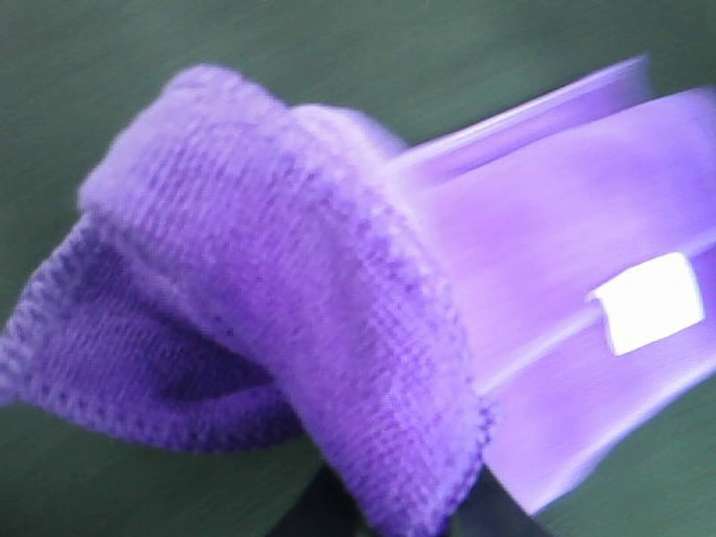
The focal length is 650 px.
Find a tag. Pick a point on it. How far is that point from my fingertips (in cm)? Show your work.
Where the fingertips would meet: at (398, 456), depth ≈ 12.1 cm
Tag: at (653, 301), depth ≈ 26.3 cm
Ahead = object depth − fingertip depth = 26.3 − 12.1 = 14.2 cm
Right of the fingertips ≈ 10.3 cm
Down from the fingertips ≈ -2.6 cm
Distance = √(ahead² + right² + down²) = √(14.2² + 10.3² + (-2.6)²) = 17.7 cm
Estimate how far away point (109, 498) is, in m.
0.18
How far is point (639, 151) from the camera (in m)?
0.29
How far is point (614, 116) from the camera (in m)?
0.29
